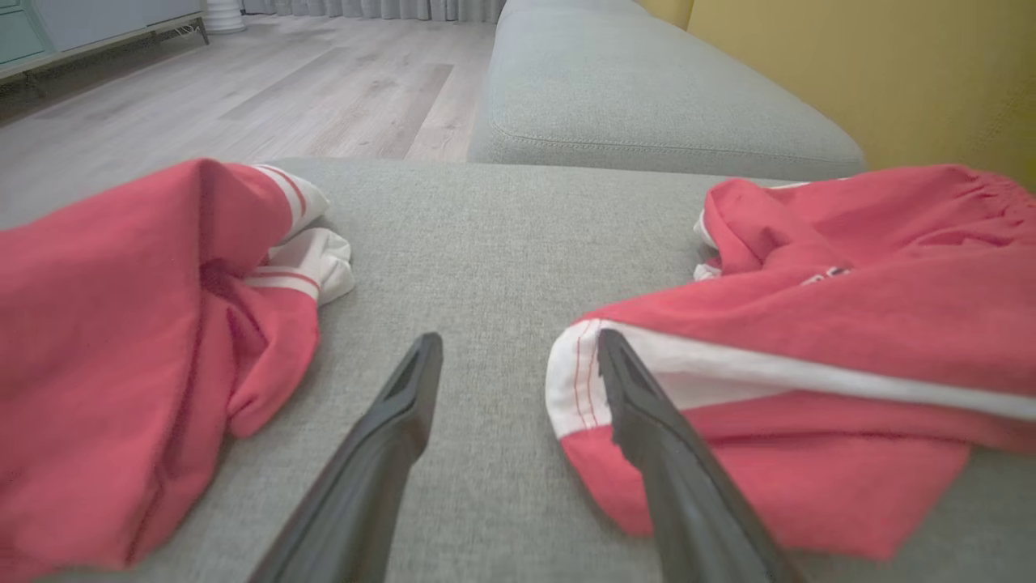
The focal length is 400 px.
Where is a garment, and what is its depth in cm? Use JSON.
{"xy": [159, 334], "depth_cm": 12.7}
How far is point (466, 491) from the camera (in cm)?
13.5
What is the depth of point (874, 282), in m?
0.13
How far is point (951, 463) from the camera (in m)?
0.11
